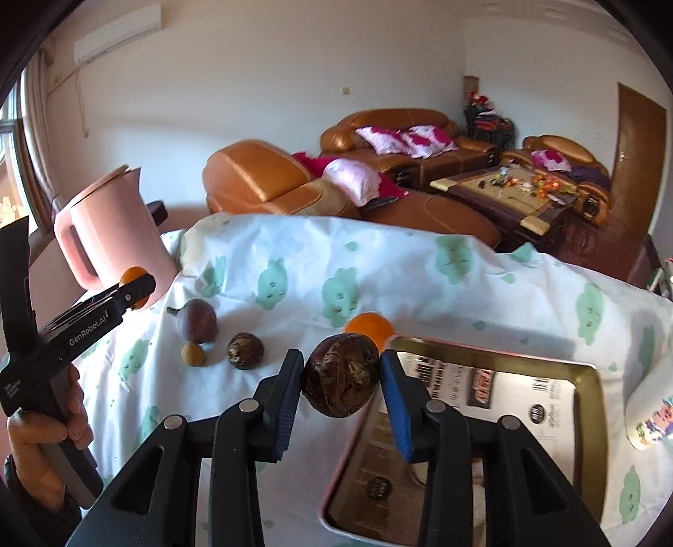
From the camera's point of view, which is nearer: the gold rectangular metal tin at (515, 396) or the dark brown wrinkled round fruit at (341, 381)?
dark brown wrinkled round fruit
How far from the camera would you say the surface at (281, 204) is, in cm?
101.6
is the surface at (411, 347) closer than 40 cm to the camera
yes
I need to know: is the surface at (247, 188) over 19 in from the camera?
yes
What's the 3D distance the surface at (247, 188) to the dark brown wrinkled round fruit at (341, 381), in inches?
46.9
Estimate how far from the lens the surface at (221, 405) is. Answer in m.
0.207
